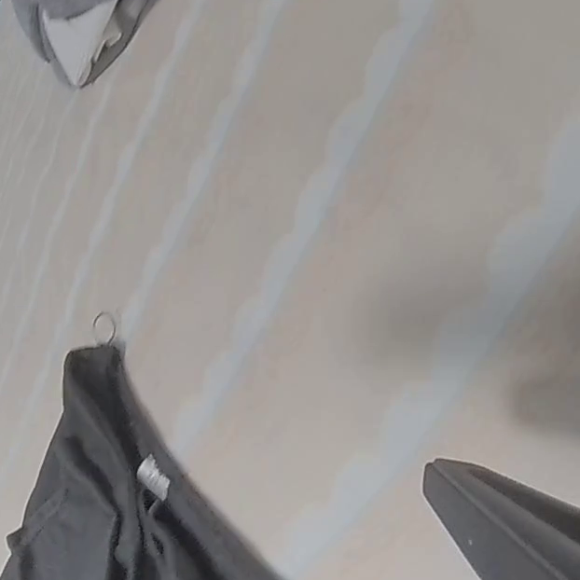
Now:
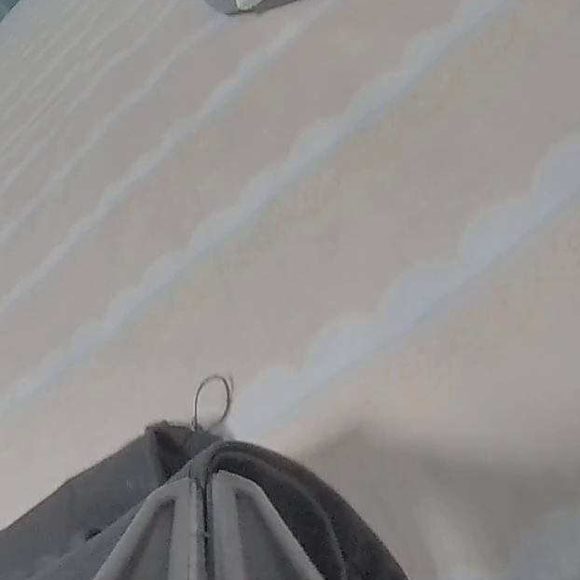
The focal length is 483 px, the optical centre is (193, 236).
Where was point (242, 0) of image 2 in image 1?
[76, 80]
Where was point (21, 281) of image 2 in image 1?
[20, 318]
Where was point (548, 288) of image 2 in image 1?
[219, 194]
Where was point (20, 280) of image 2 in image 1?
[19, 317]
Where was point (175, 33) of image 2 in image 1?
[57, 111]
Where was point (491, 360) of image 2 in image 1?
[204, 243]
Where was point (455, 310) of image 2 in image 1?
[187, 225]
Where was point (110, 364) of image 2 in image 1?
[71, 337]
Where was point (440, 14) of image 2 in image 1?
[167, 50]
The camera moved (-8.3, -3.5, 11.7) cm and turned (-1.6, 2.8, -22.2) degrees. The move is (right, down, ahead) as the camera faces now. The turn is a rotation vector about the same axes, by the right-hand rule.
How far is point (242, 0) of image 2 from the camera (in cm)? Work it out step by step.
Match in image 1: (76, 80)
Lens distortion: too large to triangulate
Depth by eye ≈ 24.9 cm
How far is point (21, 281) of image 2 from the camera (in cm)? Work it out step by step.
Match in image 1: (20, 318)
Lens distortion: too large to triangulate
Depth by eye ≈ 30.6 cm
